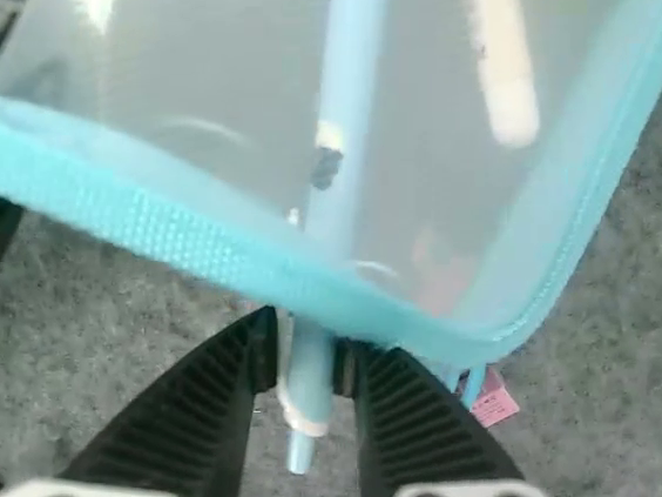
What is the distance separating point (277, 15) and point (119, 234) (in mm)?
98

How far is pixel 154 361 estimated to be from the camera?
0.740 feet

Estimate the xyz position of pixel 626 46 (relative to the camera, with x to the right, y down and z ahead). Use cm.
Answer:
(9.3, -6.4, 16.7)

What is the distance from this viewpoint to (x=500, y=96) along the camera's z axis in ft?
0.579

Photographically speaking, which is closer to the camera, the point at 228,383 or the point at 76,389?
the point at 228,383

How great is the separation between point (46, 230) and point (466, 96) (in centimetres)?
16.1

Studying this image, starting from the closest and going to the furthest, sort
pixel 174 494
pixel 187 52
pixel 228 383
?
pixel 174 494, pixel 228 383, pixel 187 52

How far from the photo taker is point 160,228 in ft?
0.327

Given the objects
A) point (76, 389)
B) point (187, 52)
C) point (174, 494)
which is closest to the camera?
point (174, 494)

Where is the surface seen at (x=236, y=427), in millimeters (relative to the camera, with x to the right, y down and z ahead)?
(-16, 30, 89)

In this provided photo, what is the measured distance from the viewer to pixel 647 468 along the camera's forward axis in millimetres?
248

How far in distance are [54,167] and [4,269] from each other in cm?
14.1

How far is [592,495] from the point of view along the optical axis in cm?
25.5

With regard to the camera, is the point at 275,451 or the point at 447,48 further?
the point at 275,451

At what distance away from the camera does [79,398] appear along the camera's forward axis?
0.767 feet

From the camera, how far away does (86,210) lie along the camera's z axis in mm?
96

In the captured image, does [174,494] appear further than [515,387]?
No

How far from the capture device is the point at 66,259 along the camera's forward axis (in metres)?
0.206

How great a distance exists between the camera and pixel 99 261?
0.676 ft

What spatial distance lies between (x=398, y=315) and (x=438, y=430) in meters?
0.031

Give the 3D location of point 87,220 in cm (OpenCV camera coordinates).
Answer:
(-4.4, -0.5, 9.7)

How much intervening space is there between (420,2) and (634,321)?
15.3 centimetres

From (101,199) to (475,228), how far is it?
0.403 ft
